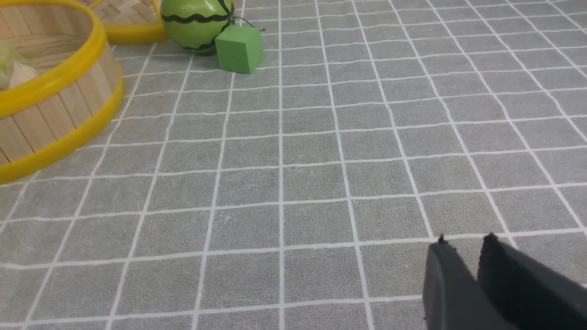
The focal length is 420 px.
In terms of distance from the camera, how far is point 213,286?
0.249 meters

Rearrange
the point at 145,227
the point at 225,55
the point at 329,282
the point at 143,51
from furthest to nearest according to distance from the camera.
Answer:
the point at 143,51 > the point at 225,55 > the point at 145,227 > the point at 329,282

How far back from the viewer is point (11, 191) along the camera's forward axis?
0.318m

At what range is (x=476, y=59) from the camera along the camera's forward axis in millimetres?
425

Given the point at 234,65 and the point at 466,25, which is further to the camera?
the point at 466,25

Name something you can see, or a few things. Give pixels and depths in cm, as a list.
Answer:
- steamer [55,105]: 32.5 cm

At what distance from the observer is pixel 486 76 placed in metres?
0.403

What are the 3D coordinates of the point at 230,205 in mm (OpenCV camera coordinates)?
(-51, 23, 296)

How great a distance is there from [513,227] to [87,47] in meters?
0.353

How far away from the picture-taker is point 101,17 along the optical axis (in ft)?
1.648

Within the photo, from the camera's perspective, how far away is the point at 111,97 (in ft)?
1.244

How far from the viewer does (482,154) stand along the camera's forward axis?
0.323m

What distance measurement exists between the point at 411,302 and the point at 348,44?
31.5 cm

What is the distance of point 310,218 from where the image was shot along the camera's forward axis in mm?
284

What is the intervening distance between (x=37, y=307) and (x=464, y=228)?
26.6 centimetres

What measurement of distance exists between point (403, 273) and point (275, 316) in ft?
0.262

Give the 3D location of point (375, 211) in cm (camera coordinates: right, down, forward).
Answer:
(5.0, 2.7, 28.5)

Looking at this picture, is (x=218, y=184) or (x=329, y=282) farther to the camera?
(x=218, y=184)
